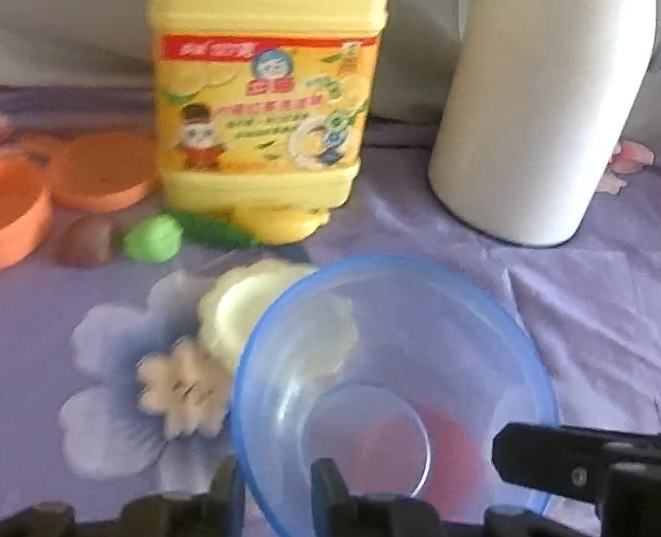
- What distance separates the spot at x=358, y=248 from the camera? Use a full sentence.
- The depth at the spot at x=358, y=248 is 42.3 cm.
- Does the spot at x=137, y=352 lie farther from the camera than the spot at x=652, y=353?
- no
- Tell me how far into the scene the spot at x=75, y=160 sits, measured from the camera. Use a full sentence.
- The depth of the spot at x=75, y=160 is 44.1 cm.
